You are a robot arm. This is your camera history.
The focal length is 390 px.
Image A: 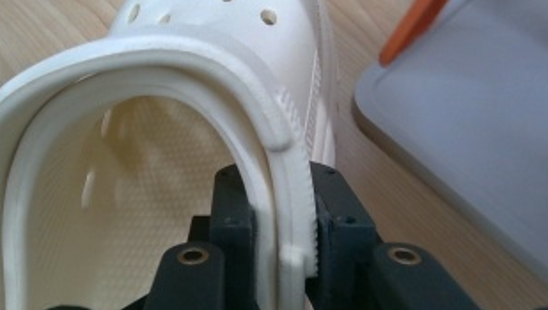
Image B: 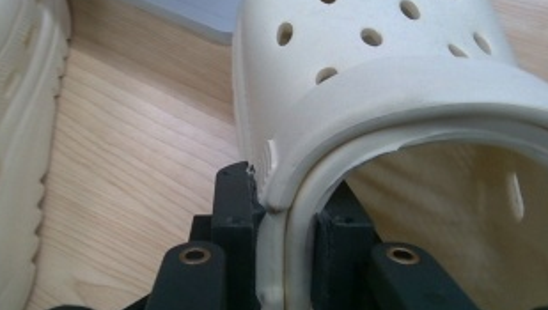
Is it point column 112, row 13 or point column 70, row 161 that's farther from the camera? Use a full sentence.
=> Between point column 112, row 13 and point column 70, row 161, the more distant from the lens is point column 112, row 13.
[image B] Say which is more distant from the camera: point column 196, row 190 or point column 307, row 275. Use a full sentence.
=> Of point column 196, row 190 and point column 307, row 275, the one sitting further away is point column 196, row 190.
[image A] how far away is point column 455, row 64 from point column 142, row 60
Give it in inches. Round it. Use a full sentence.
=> Between point column 142, row 60 and point column 455, row 64, the distance is 8 inches.
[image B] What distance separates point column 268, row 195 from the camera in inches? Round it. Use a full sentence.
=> Point column 268, row 195 has a depth from the camera of 3 inches.
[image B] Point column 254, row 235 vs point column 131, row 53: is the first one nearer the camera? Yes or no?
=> Yes
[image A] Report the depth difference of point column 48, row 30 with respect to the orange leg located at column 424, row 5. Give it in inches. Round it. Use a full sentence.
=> Point column 48, row 30 is farther from the camera than the orange leg located at column 424, row 5 by 3 inches.
